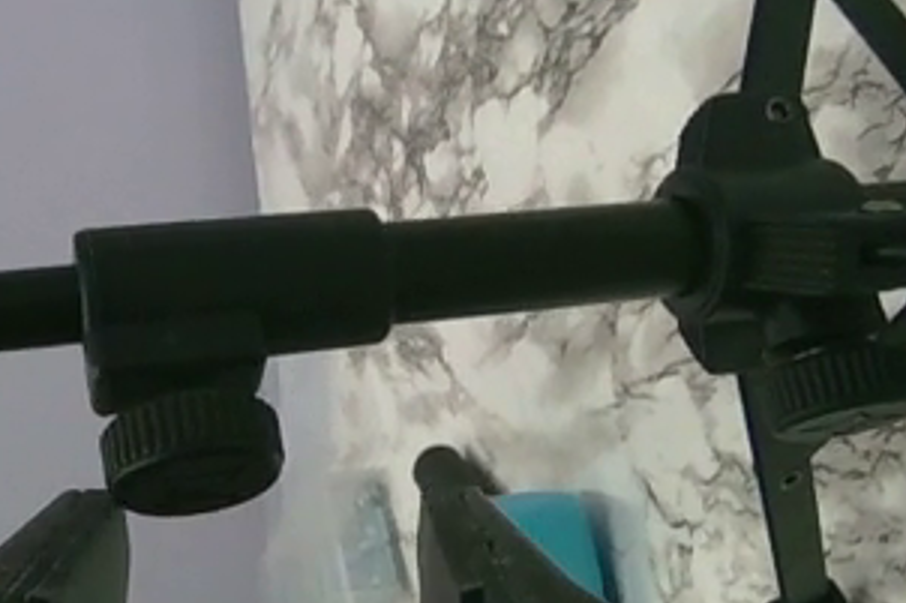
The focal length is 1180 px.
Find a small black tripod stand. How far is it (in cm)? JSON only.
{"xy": [772, 253], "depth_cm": 17.1}
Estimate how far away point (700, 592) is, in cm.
31.1
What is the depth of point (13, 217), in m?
0.859
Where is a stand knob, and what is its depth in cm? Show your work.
Position in the image: (190, 454)
Edge pixels: (107, 467), (281, 438)
Apparent span = √((281 − 107)² + (467 − 438)²) = 176 px
Physical span ≈ 2.2 cm
Distance = focal length × physical span / apparent span = 1180 × 2.2 / 176 = 14.8 cm
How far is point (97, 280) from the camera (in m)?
0.152
